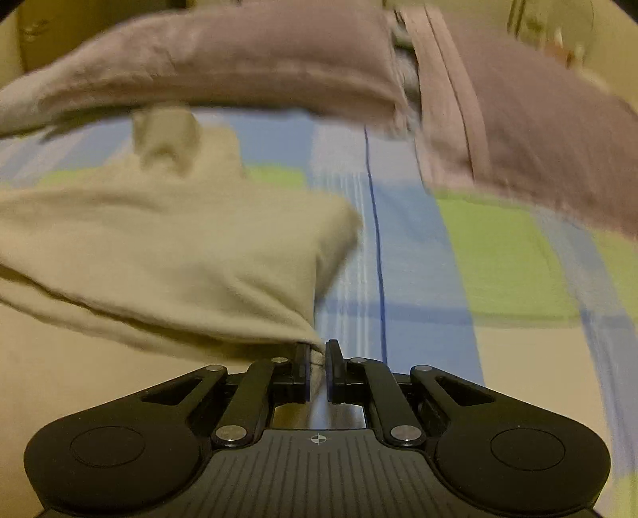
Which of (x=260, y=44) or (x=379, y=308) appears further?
(x=260, y=44)

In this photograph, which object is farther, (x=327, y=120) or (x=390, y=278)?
(x=327, y=120)

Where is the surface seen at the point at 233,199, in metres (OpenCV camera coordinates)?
(-0.061, -0.054, 0.200)

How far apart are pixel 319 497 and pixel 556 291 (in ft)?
1.05

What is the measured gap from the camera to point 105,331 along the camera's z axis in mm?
146

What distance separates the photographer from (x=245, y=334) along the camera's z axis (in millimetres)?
148

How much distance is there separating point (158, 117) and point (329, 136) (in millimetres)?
224

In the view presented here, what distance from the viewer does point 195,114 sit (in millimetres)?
401

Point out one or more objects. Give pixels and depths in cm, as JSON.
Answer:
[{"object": "cream garment", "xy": [179, 247], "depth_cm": 16.4}]

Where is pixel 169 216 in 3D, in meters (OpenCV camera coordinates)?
(-0.103, -0.041, 0.185)

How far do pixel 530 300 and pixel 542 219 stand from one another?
0.531ft

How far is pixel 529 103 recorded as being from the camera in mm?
315

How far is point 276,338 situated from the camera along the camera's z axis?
0.15 metres

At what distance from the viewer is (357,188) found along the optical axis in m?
0.31

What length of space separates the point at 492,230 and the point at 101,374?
37.1cm

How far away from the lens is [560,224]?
313mm

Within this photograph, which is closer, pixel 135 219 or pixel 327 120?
pixel 135 219

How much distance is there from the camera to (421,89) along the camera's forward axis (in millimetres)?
369
